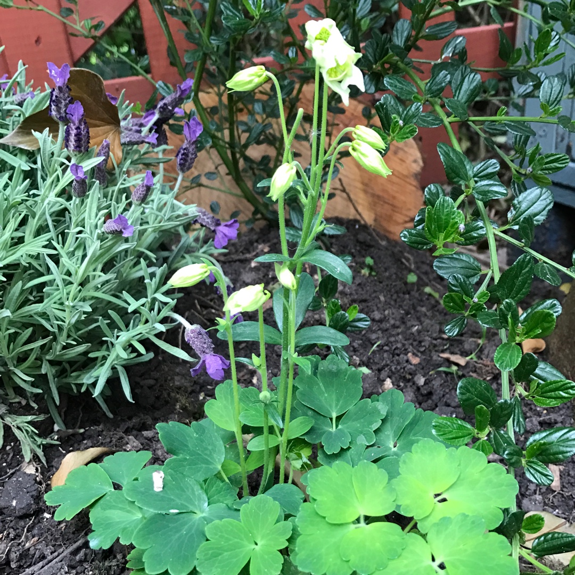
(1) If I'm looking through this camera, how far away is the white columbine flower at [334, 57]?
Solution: 39.0cm
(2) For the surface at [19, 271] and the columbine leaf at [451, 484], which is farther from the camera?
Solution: The surface at [19, 271]
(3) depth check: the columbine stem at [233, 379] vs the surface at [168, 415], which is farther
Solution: The surface at [168, 415]
